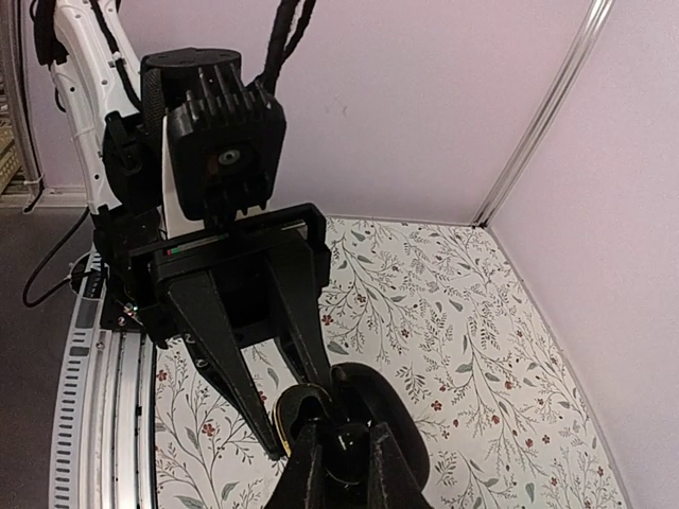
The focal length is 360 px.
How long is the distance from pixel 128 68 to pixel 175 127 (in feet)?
0.792

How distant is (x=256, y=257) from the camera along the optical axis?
15.3 centimetres

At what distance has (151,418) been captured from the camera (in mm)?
361

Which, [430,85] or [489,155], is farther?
[489,155]

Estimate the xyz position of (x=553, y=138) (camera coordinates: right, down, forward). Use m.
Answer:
(0.461, -0.247, 0.666)

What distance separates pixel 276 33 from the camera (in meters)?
0.117

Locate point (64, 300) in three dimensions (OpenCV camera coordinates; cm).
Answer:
(-40.4, 7.1, 41.9)

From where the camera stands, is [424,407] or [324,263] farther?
[424,407]

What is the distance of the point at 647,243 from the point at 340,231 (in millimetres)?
572

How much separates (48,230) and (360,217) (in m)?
0.639

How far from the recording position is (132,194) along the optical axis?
0.227 metres

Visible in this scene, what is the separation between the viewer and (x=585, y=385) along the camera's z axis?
1.834 ft

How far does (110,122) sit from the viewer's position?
0.226m

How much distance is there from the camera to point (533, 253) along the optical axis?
0.724 m

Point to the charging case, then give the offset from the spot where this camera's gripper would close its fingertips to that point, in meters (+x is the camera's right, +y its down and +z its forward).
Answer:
(284, 403), offset (-0.020, -0.003, 0.017)

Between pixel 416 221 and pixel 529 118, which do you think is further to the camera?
pixel 416 221

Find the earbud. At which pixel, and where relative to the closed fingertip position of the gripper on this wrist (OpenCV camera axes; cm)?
[347, 462], offset (0.0, -0.4, -2.1)

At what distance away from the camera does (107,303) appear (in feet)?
1.420

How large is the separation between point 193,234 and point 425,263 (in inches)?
22.85
